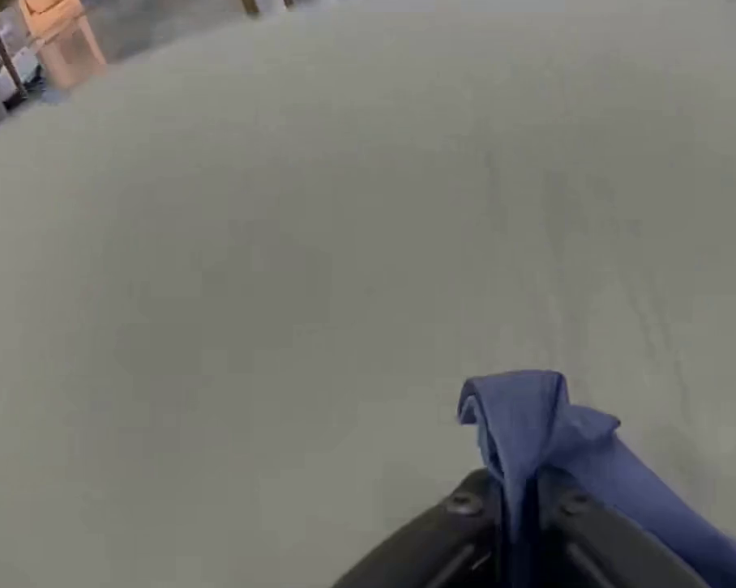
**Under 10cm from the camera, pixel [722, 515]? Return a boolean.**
false

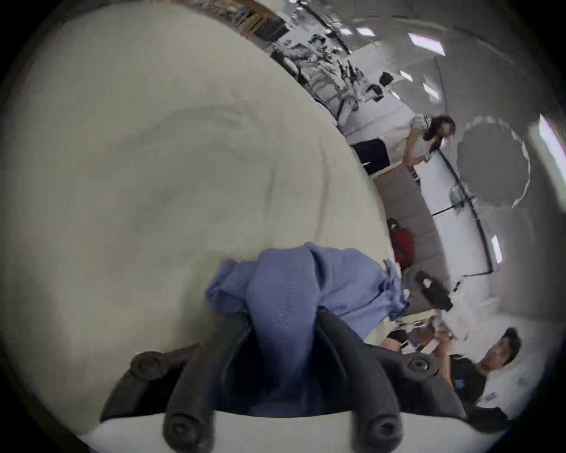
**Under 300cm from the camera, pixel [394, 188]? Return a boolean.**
true

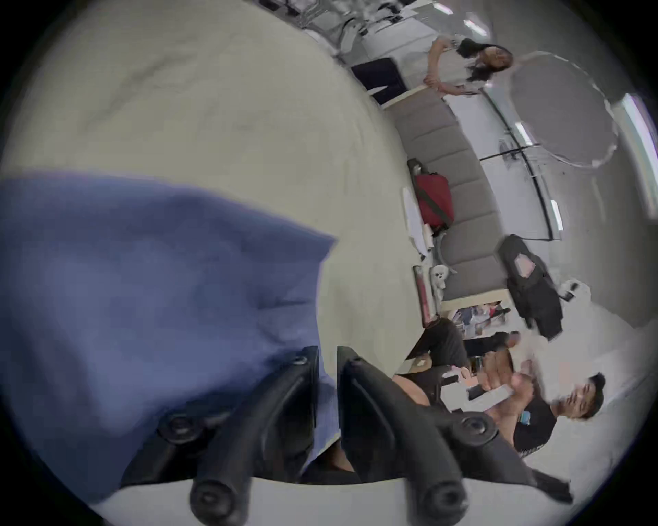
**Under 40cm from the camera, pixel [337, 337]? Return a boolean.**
true

